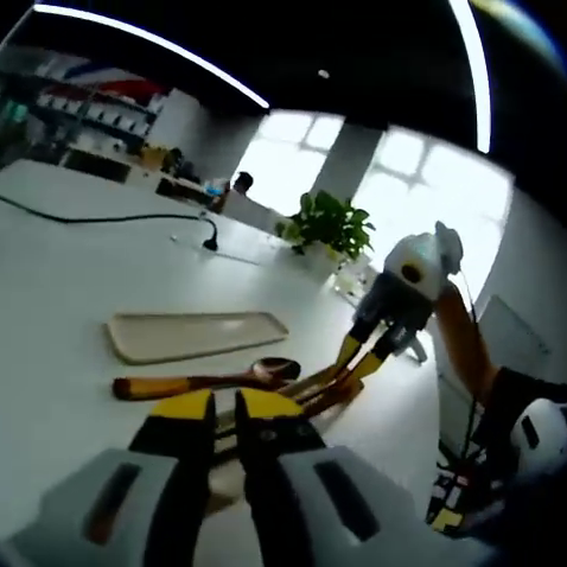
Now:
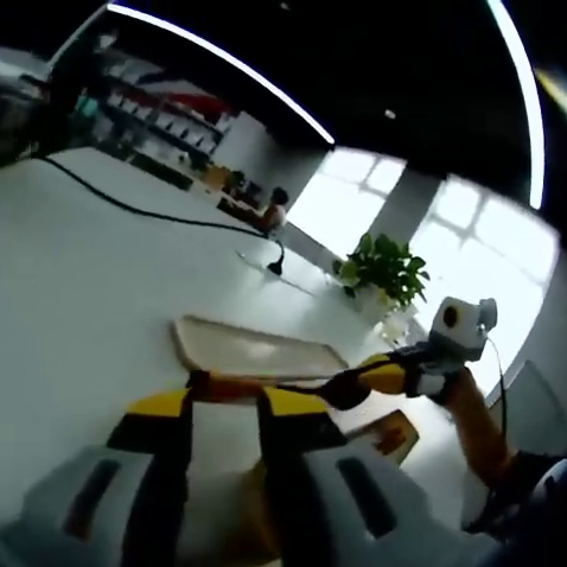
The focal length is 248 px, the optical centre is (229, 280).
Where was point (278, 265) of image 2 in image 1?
[212, 241]
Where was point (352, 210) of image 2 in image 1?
[294, 169]
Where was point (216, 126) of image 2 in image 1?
[148, 107]
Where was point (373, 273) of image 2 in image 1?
[316, 231]
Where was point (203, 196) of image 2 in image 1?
[141, 182]
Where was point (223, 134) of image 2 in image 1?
[156, 114]
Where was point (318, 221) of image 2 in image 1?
[261, 185]
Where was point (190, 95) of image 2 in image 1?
[119, 81]
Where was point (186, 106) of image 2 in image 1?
[117, 93]
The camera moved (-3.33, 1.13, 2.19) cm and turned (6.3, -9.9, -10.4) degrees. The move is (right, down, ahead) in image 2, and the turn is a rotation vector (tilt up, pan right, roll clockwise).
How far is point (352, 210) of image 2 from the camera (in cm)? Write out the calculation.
Same point in image 1: (294, 169)
Lens distortion: too large to triangulate
Depth by eye ≈ 301.5 cm
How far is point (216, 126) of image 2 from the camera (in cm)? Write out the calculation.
Same point in image 1: (148, 107)
Lens distortion: too large to triangulate
Depth by eye ≈ 415.1 cm
